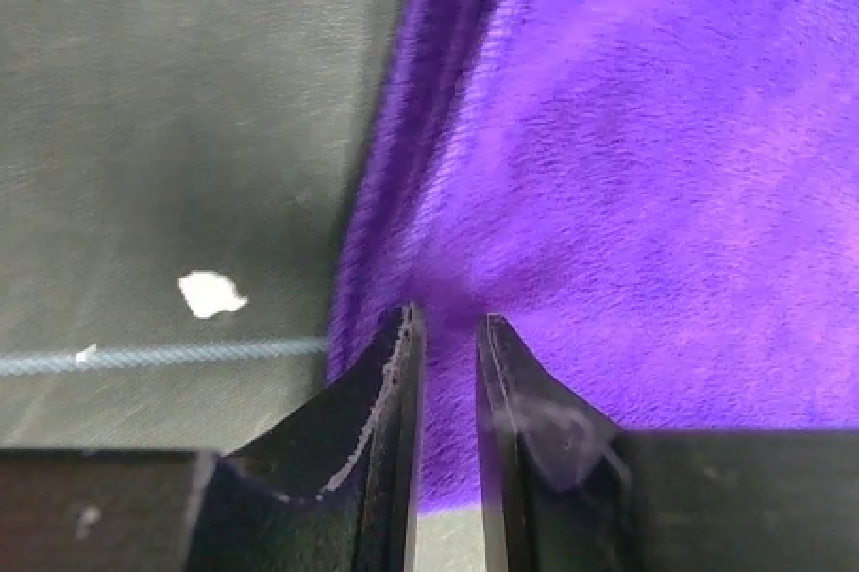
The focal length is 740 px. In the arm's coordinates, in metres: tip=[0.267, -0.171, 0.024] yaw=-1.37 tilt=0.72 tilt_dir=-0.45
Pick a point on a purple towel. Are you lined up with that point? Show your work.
Purple towel: at (750, 176)
Where the gripper would land if it went straight down: (440, 327)
Error right in the picture ≈ 0.084 m
Error up in the picture ≈ 0.023 m
Picture right, in the arm's axes = (cos(yaw), sin(yaw)) = (cos(-1.37), sin(-1.37)) = (0.199, -0.980)
Picture up, in the arm's axes = (-sin(yaw), cos(yaw)) = (0.980, 0.199)
Move = error right · picture right + error up · picture up = 0.084 · (0.199, -0.980) + 0.023 · (0.980, 0.199) = (0.039, -0.078) m
Goal = tip + move = (0.267, -0.171) + (0.039, -0.078) = (0.306, -0.249) m
Distance to move = √(0.039² + (-0.078)²) = 0.087 m
Lined up (within 0.02 m)? 0.087 ≥ 0.02, so no
